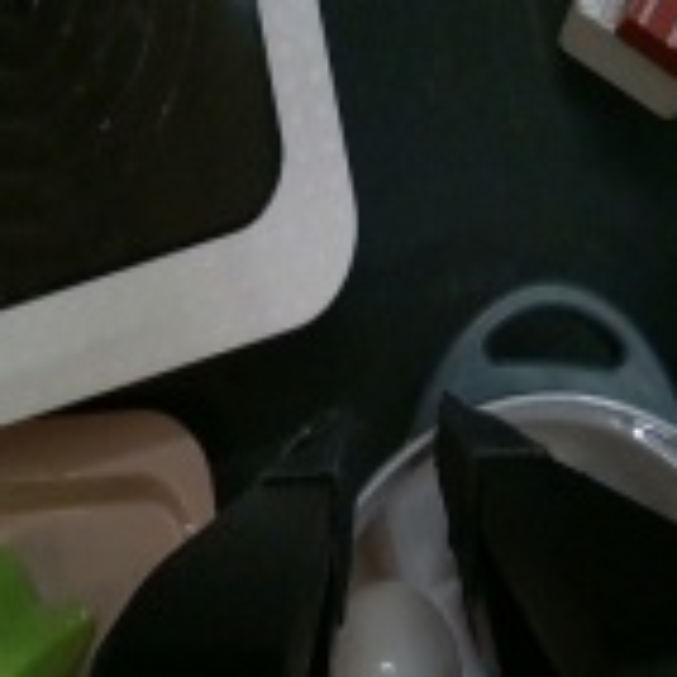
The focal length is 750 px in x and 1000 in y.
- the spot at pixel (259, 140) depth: 8 inches
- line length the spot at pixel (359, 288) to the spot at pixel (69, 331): 3 inches
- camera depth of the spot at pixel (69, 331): 7 inches
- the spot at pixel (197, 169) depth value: 8 inches
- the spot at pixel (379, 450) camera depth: 9 inches
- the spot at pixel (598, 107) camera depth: 9 inches
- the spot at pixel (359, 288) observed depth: 9 inches
